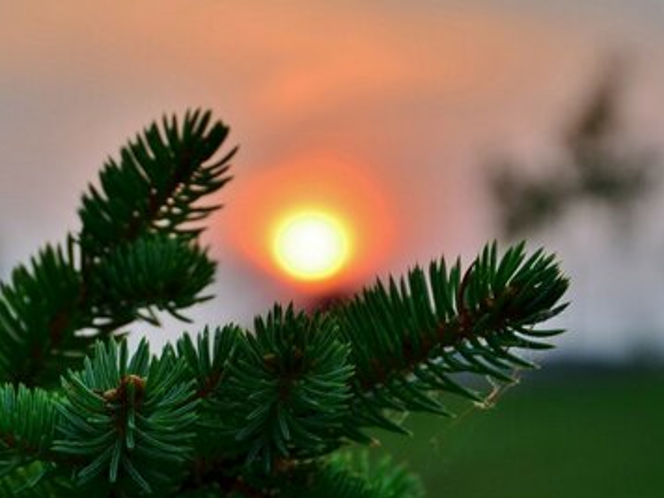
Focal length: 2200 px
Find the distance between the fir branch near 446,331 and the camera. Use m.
0.661 m.

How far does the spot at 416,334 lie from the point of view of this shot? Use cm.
66.5 cm.

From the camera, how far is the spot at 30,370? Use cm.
79.0 cm.

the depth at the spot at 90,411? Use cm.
63.2 cm.

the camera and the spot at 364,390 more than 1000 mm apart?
No.

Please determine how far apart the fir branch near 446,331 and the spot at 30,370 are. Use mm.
185 mm.

